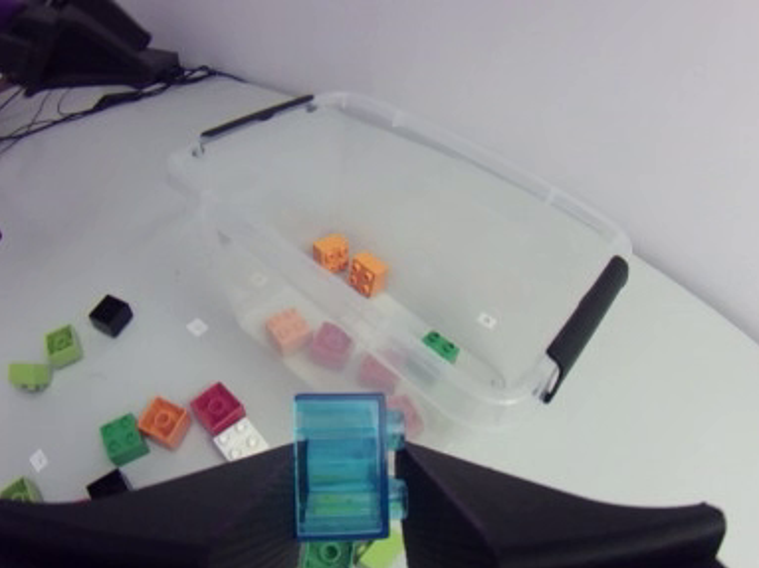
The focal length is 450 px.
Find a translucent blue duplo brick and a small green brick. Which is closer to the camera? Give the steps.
Translucent blue duplo brick: pixel (347, 432), depth ≈ 9.8 cm
Small green brick: pixel (62, 339), depth ≈ 36.5 cm
Depths: 9.8 < 36.5
Closer: translucent blue duplo brick
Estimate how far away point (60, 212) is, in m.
0.52
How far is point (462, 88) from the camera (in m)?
0.57
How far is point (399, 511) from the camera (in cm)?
9.3
